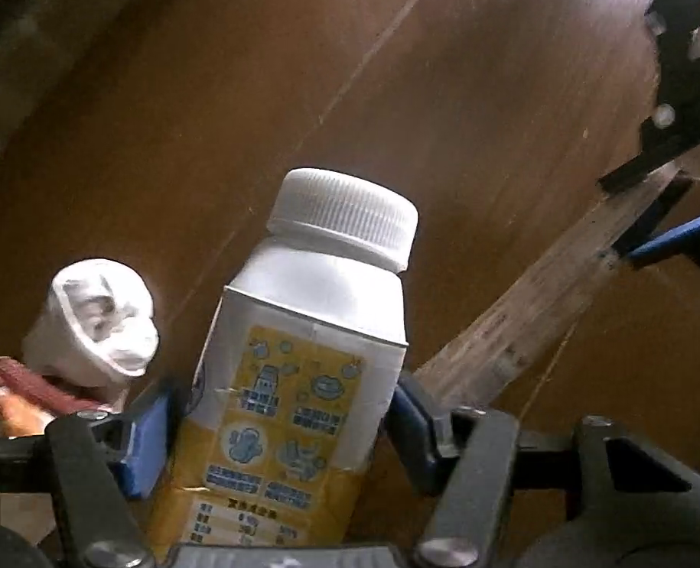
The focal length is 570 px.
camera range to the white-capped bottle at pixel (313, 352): 10.6 cm
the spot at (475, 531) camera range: 6.8 cm
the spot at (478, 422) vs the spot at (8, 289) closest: the spot at (478, 422)
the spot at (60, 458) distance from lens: 7.7 cm
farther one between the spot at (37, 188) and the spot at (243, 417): the spot at (37, 188)
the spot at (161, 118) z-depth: 22.7 cm
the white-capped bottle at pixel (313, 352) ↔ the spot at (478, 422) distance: 3.3 cm
